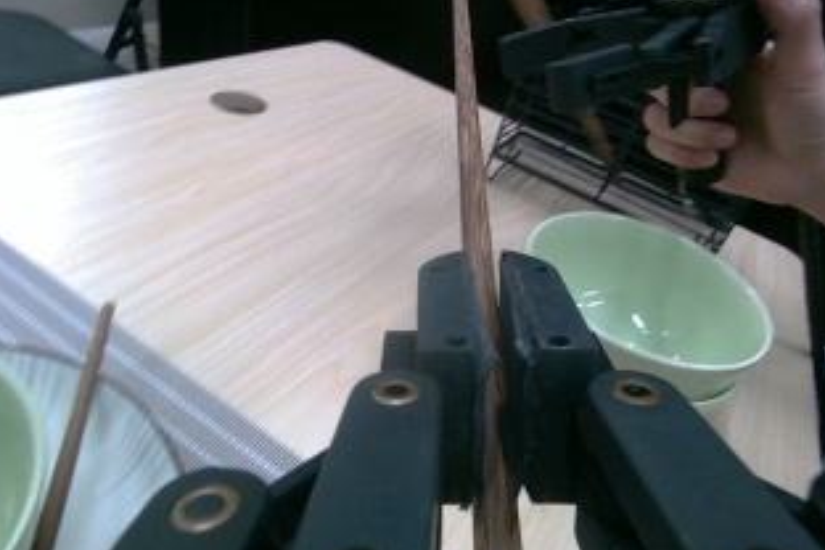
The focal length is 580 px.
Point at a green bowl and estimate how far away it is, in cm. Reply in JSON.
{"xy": [675, 313], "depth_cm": 32.9}
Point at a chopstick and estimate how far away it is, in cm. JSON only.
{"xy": [501, 530], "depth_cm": 7.6}
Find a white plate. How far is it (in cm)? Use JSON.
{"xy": [125, 456], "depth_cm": 21.0}
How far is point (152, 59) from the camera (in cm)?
148.2
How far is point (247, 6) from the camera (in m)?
1.54
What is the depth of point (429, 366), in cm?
7.7
